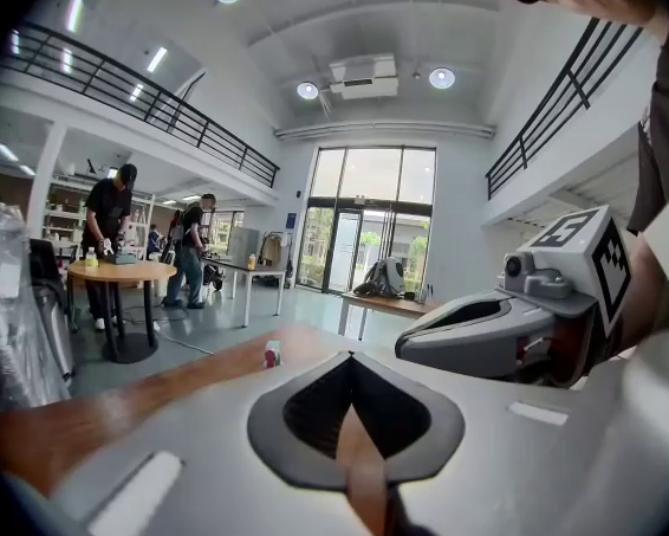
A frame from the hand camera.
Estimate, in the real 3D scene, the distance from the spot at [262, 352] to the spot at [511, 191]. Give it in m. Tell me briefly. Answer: 4.08 metres
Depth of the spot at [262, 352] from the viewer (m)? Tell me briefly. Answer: It's about 0.53 metres away.
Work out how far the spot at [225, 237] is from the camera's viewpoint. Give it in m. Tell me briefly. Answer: About 5.71 metres.
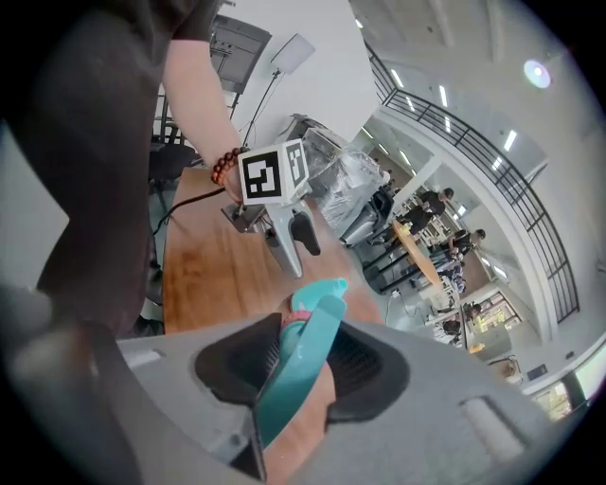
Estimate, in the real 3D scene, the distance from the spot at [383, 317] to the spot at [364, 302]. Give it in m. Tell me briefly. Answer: 1.53 metres
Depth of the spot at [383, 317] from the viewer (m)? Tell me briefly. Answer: It's about 1.56 metres away.
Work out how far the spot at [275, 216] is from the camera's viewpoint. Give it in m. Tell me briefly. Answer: About 0.18 metres.
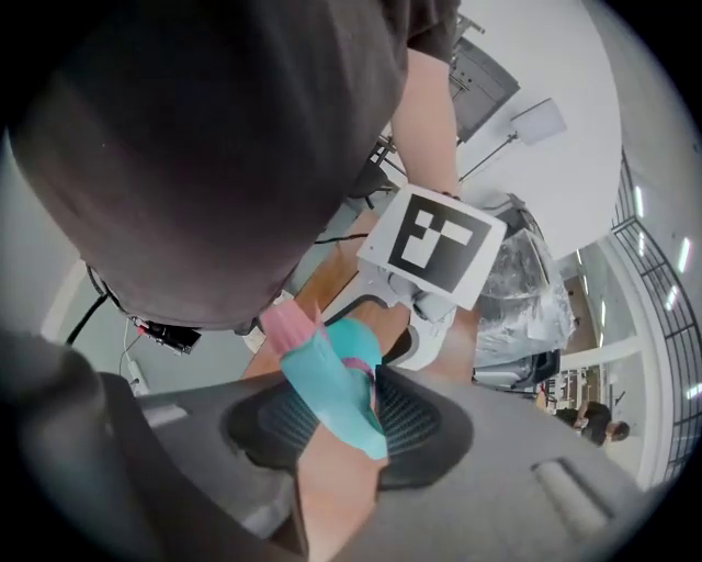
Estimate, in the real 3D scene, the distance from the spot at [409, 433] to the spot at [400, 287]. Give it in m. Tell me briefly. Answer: 0.11 metres
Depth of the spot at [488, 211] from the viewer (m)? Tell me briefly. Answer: It's about 1.20 metres away.
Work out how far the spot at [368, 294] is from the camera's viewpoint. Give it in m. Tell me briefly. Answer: About 0.17 metres.
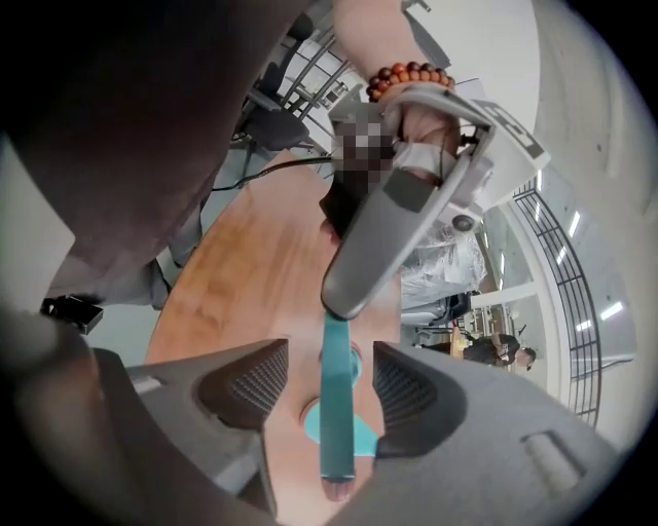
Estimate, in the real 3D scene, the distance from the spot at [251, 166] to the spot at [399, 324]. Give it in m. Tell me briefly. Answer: 1.40 metres
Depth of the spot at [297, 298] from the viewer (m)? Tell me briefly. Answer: It's about 0.28 metres away.
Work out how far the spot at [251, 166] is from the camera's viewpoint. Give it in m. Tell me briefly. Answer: About 1.02 metres.
